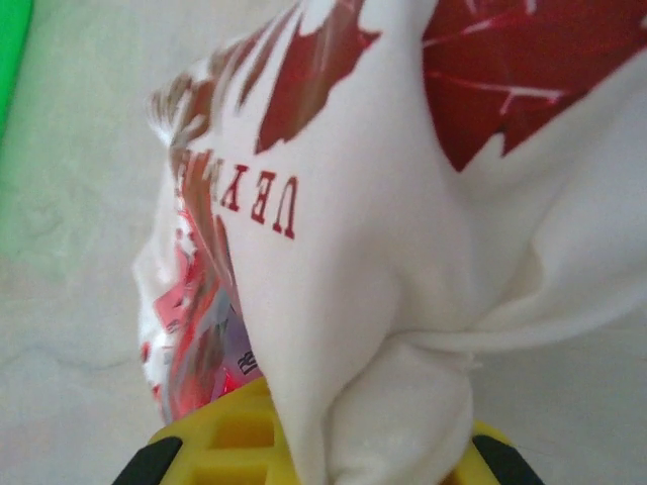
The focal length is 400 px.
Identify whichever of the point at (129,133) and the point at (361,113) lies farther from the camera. the point at (129,133)
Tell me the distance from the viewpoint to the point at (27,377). about 35.9 cm
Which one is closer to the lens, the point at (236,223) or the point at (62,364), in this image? the point at (236,223)
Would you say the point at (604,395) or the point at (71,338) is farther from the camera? the point at (71,338)
